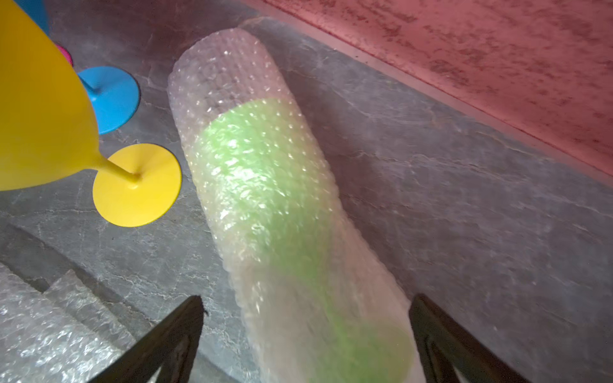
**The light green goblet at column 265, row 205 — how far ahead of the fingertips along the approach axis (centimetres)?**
4.3 cm

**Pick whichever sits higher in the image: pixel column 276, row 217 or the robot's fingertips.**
pixel column 276, row 217

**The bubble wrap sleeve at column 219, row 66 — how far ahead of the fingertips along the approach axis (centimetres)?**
9.0 cm

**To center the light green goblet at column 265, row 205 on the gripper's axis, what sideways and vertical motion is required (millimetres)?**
22 mm to the left, 24 mm up

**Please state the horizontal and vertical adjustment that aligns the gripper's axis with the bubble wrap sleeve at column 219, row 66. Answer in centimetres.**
5.4 cm to the left, 9.1 cm up

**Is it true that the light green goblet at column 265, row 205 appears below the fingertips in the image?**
no

